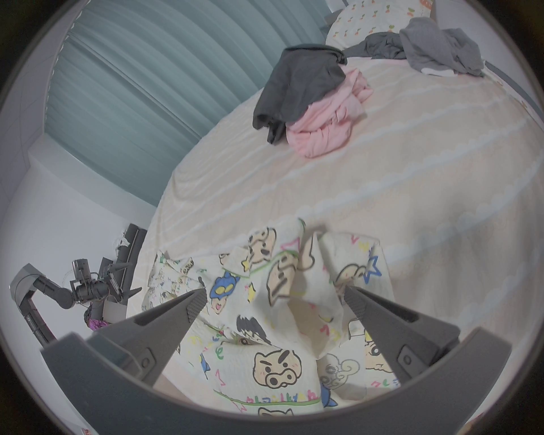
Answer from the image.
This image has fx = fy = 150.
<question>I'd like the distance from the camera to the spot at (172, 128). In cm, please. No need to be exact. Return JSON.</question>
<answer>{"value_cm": 119}</answer>
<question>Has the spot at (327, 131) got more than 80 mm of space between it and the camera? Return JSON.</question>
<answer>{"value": true}</answer>
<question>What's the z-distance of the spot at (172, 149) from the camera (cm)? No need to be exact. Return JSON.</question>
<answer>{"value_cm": 138}</answer>
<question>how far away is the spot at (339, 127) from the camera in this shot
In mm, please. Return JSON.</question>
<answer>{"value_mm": 185}</answer>
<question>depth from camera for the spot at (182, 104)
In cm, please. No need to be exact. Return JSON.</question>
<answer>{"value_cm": 102}</answer>
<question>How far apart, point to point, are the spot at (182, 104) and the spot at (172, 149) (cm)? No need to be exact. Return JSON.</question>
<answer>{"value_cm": 54}</answer>
